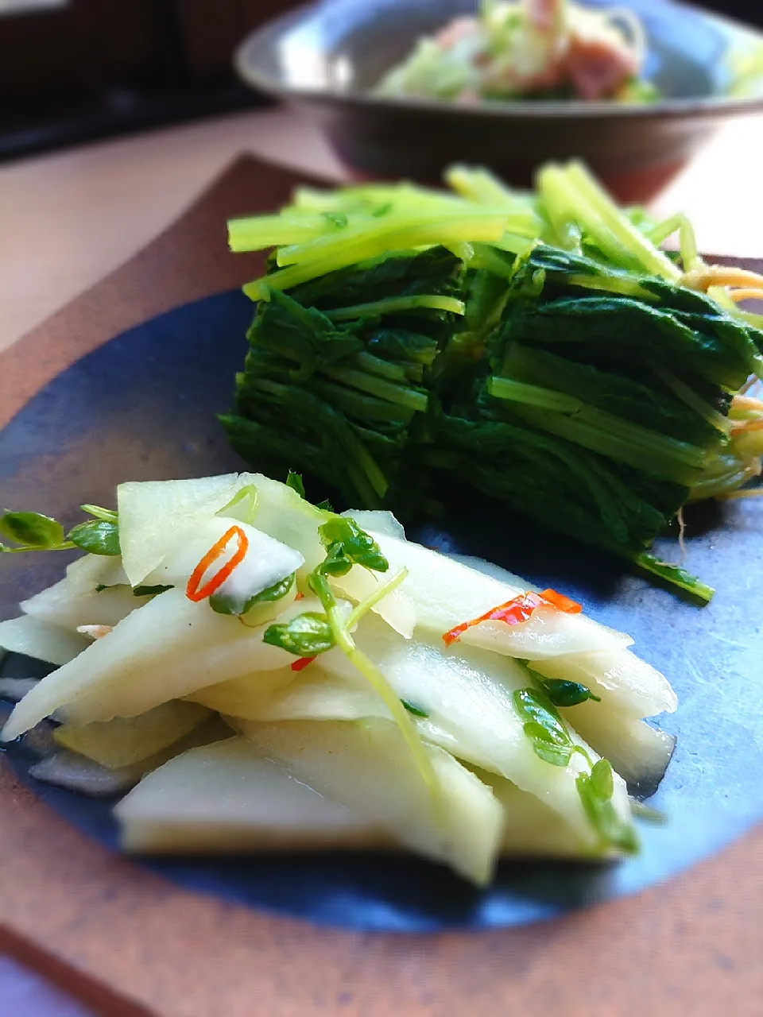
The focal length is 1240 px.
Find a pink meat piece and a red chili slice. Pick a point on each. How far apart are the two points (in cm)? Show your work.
Pink meat piece: at (598, 67), depth ~ 35.4 cm
Red chili slice: at (517, 611), depth ~ 17.6 cm
Offset in the image plane ~ 14.6 cm
Depth offset = 35.4 - 17.6 = 17.8 cm
Distance = sqrt(offset in the image plane**2 + depth offset**2) = sqrt(14.6**2 + 17.8**2) = 23.0 cm
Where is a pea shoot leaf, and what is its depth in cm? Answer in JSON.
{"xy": [604, 807], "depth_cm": 16.0}
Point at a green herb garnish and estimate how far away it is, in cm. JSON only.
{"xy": [338, 628], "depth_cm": 16.6}
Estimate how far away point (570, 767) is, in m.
0.164
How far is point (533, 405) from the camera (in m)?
0.212
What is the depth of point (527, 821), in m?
0.162
